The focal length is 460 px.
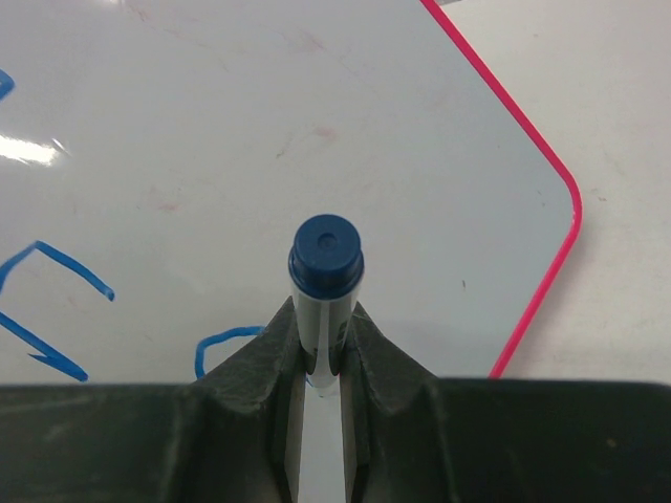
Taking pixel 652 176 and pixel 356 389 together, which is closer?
pixel 356 389

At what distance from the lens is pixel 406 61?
195 mm

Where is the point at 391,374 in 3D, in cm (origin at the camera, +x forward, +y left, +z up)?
(8.3, -1.0, -2.2)

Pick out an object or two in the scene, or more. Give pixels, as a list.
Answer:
- marker (325, 257)

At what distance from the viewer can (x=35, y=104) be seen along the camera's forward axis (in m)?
0.141

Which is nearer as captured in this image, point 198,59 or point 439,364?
point 198,59

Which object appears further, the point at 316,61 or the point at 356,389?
the point at 316,61

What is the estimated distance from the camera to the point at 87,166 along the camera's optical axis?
146mm

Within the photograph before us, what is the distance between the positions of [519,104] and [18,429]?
371 mm

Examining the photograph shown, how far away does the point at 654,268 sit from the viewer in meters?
0.233

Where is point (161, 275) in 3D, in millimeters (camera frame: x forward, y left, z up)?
(155, 59, -8)

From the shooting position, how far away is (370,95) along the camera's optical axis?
0.188 m

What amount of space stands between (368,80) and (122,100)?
0.095 meters

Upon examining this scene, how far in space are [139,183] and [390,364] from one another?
10.9cm

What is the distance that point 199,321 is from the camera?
0.529ft

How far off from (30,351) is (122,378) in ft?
0.093

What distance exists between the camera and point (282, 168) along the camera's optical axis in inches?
6.81

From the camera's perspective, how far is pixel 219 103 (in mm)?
164
